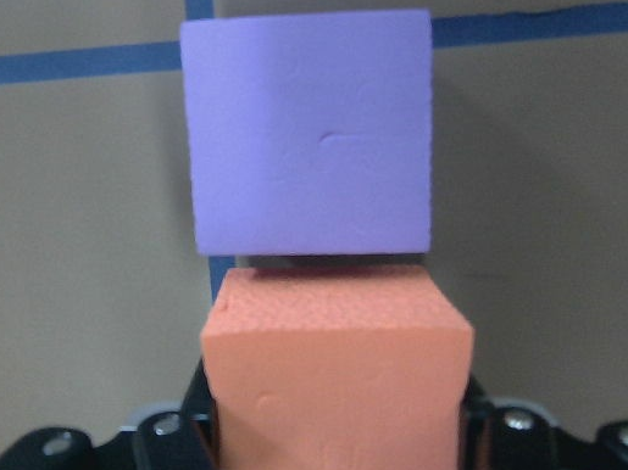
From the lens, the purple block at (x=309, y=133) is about 139 mm away.
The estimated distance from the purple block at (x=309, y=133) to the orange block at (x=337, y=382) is 59 mm.
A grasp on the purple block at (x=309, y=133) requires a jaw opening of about 59 mm.
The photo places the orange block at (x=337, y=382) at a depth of 126 mm.
